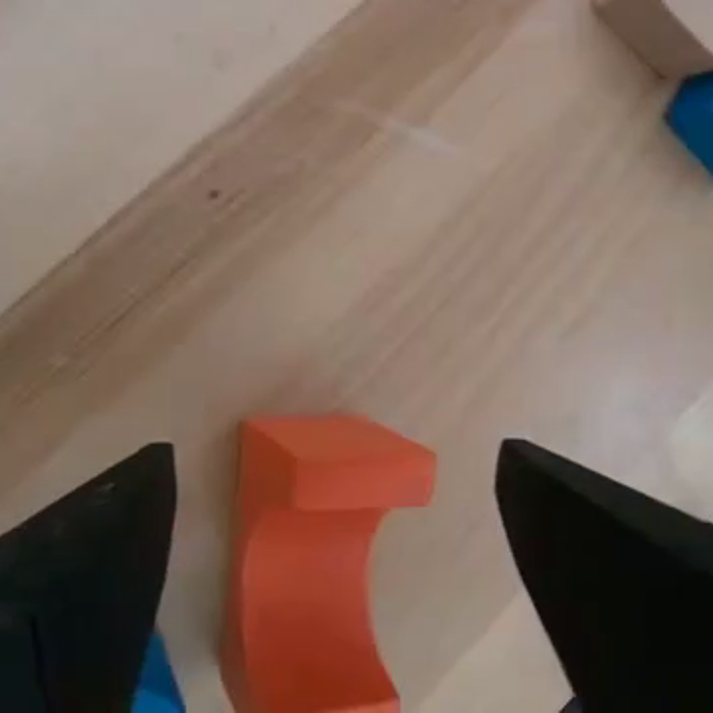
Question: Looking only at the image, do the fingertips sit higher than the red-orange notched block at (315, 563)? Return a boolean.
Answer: true

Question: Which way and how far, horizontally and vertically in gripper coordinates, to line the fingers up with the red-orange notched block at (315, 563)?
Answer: left 1mm, then down 30mm

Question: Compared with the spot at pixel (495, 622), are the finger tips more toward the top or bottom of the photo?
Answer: top

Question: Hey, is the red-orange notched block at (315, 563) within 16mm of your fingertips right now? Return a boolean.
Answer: false

